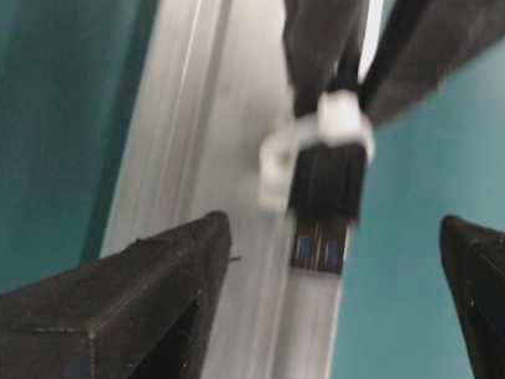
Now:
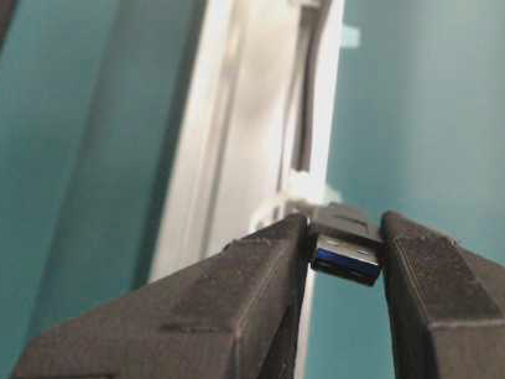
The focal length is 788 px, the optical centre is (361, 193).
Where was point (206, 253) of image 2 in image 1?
[194, 186]
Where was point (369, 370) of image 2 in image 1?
[418, 353]
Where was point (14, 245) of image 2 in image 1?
out of view
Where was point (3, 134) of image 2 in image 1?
out of view
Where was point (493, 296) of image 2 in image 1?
on the gripper
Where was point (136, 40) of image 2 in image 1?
out of view
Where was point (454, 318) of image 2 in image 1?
on the gripper
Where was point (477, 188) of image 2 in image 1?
out of view
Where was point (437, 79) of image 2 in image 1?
out of view
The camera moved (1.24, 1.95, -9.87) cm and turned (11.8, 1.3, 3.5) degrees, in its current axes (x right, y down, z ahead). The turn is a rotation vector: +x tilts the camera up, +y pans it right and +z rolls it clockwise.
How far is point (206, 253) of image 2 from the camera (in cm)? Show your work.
In image 1: (194, 186)
Lens distortion: small
With the camera's turn undone = (194, 186) rotated by (-11.8, -1.3, -3.5) degrees = (176, 362)
Parallax in y = 362 − 253 = 109 px
Pixels from centre = 362 − 193 = 169 px
Depth = (focal length × move down − pixels from centre × move ahead) / parallax = (788 × 1.95 − 169 × (-9.87)) / 109 = (1536.6 − (-1668.03)) / 109 = 3204.63 / 109 = 29.4 cm
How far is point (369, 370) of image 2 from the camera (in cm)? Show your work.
In image 1: (418, 353)
Lens distortion: small
With the camera's turn undone = (418, 353) rotated by (-11.8, -1.3, -3.5) degrees = (419, 528)
Parallax in y = 528 − 370 = 158 px
Pixels from centre = 528 − 193 = 335 px
Depth = (focal length × move down − pixels from centre × move ahead) / parallax = (788 × 1.95 − 335 × (-9.87)) / 158 = (1536.6 − (-3306.45)) / 158 = 4843.05 / 158 = 30.7 cm
